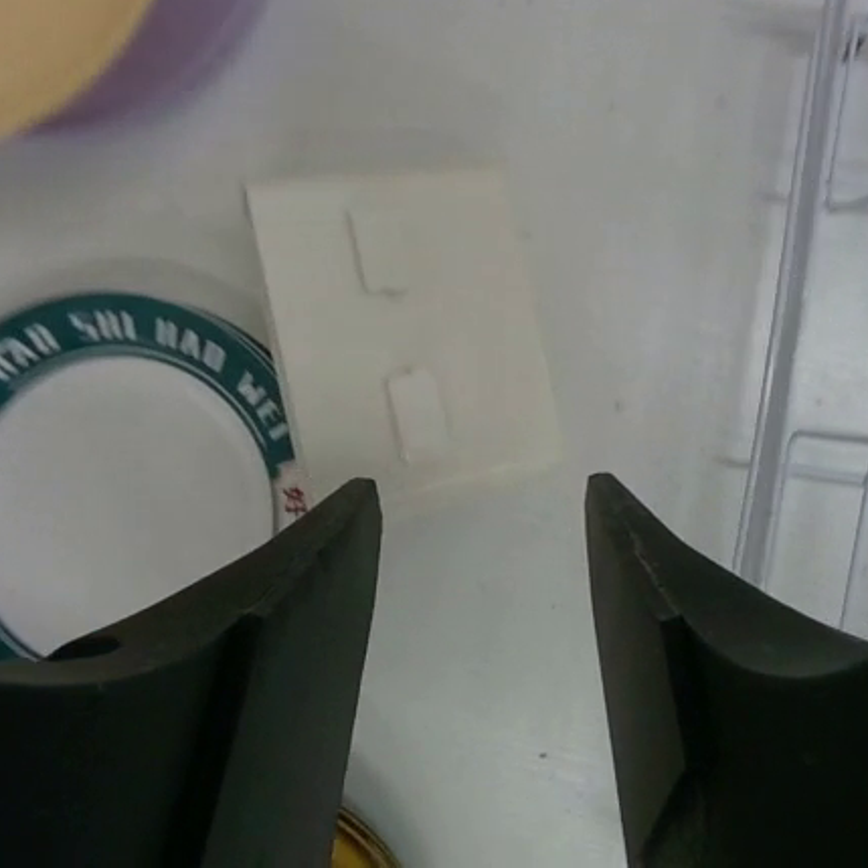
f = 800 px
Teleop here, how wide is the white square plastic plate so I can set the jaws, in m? 0.093
